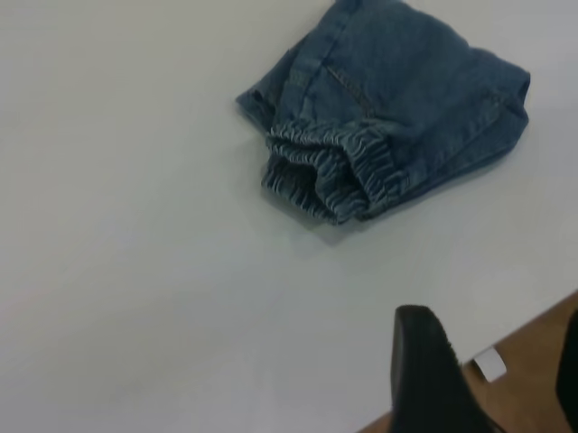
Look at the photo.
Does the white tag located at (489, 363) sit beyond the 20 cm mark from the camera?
Yes.
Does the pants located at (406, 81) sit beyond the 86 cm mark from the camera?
No.
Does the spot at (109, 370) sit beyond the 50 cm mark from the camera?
No.
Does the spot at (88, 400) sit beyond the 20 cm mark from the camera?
Yes.
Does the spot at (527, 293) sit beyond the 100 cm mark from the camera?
No.
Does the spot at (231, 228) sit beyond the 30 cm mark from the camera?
Yes.
